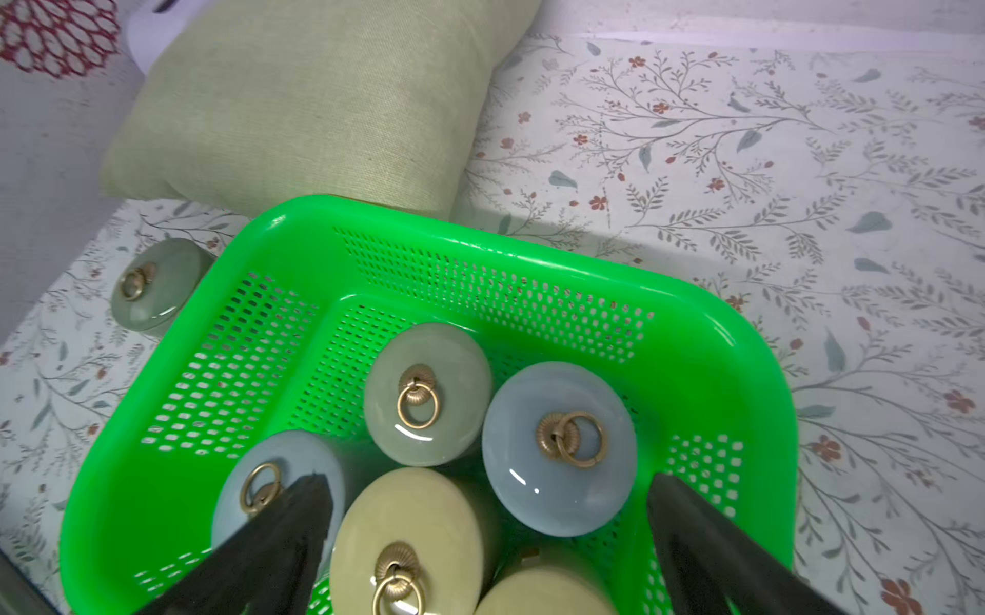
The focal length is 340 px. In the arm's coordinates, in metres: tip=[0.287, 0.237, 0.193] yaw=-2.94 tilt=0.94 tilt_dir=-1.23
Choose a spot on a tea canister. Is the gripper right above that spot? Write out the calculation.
Tea canister: pixel (559, 436)
Going straight down, the gripper lands at: (523, 491)
Gap right in the image ≈ 0.020 m
Gap up in the image ≈ 0.022 m
Image right, in the arm's axes = (cos(yaw), sin(yaw)) = (cos(-2.94), sin(-2.94)) = (-0.980, -0.200)
Image up, in the arm's axes = (-sin(yaw), cos(yaw)) = (0.200, -0.980)
Move = gap right × image right + gap up × image up = 0.020 × (-0.980, -0.200) + 0.022 × (0.200, -0.980) = (-0.015, -0.026) m
Goal = tip + move = (0.287, 0.237) + (-0.015, -0.026) = (0.272, 0.211) m
Length of the move = √((-0.015)² + (-0.026)²) = 0.030 m
Lined up (within 0.02 m)? 0.030 ≥ 0.02, so no
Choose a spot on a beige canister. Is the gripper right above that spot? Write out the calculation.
Beige canister: pixel (415, 549)
Going straight down, the gripper lands at: (523, 491)
Gap right in the image ≈ -0.053 m
Gap up in the image ≈ -0.024 m
Image right, in the arm's axes = (cos(yaw), sin(yaw)) = (cos(-2.94), sin(-2.94)) = (-0.980, -0.200)
Image up, in the arm's axes = (-sin(yaw), cos(yaw)) = (0.200, -0.980)
Move = gap right × image right + gap up × image up = -0.053 × (-0.980, -0.200) + (-0.024) × (0.200, -0.980) = (0.047, 0.034) m
Goal = tip + move = (0.287, 0.237) + (0.047, 0.034) = (0.334, 0.271) m
Length of the move = √(0.047² + 0.034²) = 0.058 m
Lined up (within 0.02 m)? 0.058 ≥ 0.02, so no
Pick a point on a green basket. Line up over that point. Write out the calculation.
Green basket: pixel (336, 272)
Going straight down, the gripper lands at: (523, 491)
Gap right in the image ≈ -0.173 m
Gap up in the image ≈ 0.167 m
Image right, in the arm's axes = (cos(yaw), sin(yaw)) = (cos(-2.94), sin(-2.94)) = (-0.980, -0.200)
Image up, in the arm's axes = (-sin(yaw), cos(yaw)) = (0.200, -0.980)
Move = gap right × image right + gap up × image up = -0.173 × (-0.980, -0.200) + 0.167 × (0.200, -0.980) = (0.203, -0.129) m
Goal = tip + move = (0.287, 0.237) + (0.203, -0.129) = (0.490, 0.108) m
Length of the move = √(0.203² + (-0.129)²) = 0.241 m
Already lined up (within 0.02 m)? 0.241 ≥ 0.02, so no
